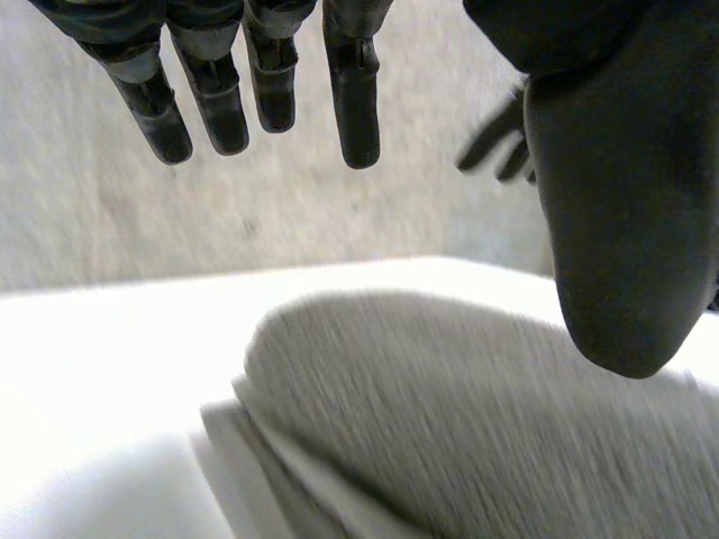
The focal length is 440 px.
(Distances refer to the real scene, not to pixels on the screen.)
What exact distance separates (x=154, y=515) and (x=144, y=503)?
0.010 meters

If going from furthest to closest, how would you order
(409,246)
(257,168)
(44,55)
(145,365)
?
1. (409,246)
2. (257,168)
3. (44,55)
4. (145,365)

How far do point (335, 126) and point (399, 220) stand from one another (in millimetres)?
223

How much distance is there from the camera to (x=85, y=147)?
0.526 m

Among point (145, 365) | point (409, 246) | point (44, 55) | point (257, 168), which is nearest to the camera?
point (145, 365)

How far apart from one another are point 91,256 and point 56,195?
0.081m

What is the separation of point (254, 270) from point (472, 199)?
528mm

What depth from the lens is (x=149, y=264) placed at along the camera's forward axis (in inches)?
23.47

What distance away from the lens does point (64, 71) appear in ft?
1.639

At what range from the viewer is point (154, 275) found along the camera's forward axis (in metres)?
0.601

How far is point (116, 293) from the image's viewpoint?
54.3cm

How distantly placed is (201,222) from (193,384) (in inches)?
14.68

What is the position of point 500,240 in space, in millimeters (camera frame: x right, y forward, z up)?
(339, 1067, 79)

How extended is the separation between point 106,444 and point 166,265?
416mm

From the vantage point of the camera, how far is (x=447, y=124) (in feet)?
2.909

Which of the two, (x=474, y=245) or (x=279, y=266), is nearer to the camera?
(x=279, y=266)

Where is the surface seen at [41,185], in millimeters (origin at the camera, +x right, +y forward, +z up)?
(-370, 506, 101)

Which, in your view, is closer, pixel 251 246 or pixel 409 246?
pixel 251 246

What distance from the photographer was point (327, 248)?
0.768 meters

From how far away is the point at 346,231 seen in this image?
2.582ft

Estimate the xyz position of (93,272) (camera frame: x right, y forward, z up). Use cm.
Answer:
(-33.8, 55.6, 0.1)

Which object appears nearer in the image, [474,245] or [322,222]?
[322,222]

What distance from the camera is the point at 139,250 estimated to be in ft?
1.919
